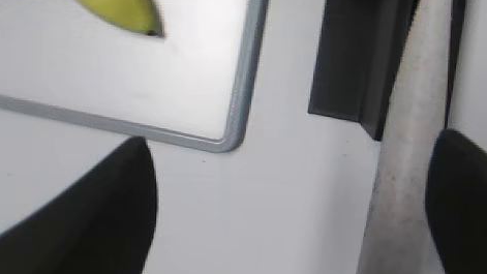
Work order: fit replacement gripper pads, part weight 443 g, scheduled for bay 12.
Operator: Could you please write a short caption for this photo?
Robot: A close-up from a gripper's camera shows a pale surface with a grey-edged white panel and a dark object nearby.
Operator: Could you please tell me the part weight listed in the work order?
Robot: The listed part weight is 443 g.
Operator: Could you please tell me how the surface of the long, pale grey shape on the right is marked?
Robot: Mottled, with small dark specks
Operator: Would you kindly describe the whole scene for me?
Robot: The view looks onto a pale surface, with part of a white panel with a grey rounded border at the upper left and a yellow-green object with a dark tip on it. A black, angular object is at the upper right, beside a long, speckled grey shape. Dark, blurry gripper fingers show at the lower left and right edges.
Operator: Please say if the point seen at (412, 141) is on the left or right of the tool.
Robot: right
